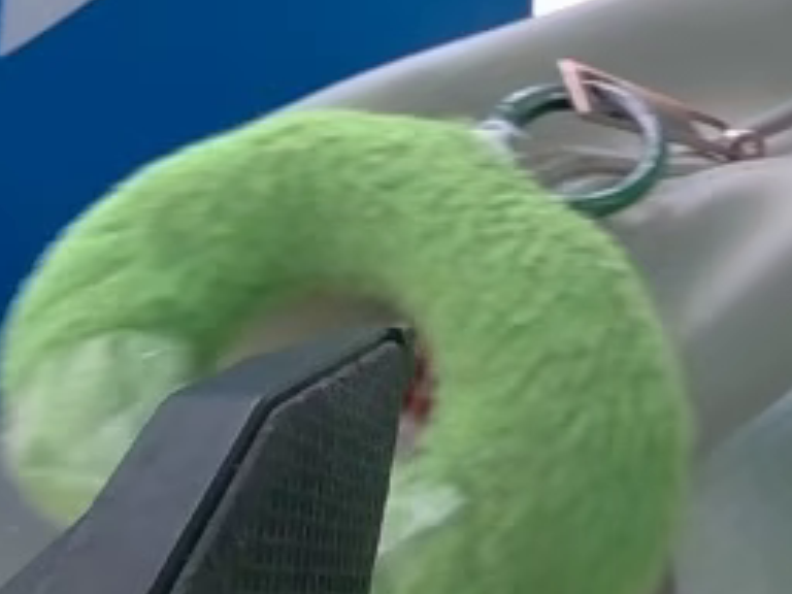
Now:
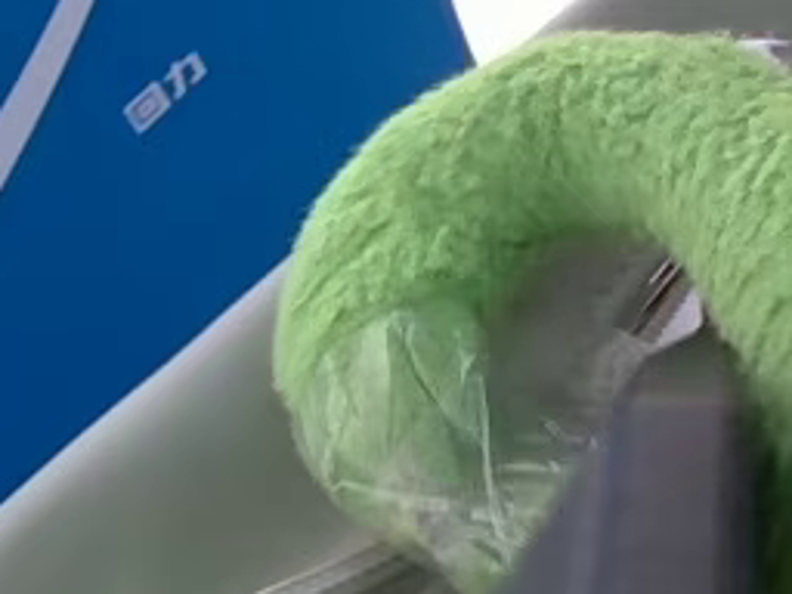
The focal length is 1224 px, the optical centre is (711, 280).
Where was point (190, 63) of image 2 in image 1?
out of view
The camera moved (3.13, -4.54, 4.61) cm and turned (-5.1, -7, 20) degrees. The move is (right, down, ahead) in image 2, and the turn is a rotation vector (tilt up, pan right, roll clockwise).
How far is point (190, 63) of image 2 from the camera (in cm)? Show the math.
In image 1: out of view, so can't triangulate
Estimated depth ≈ 30.5 cm
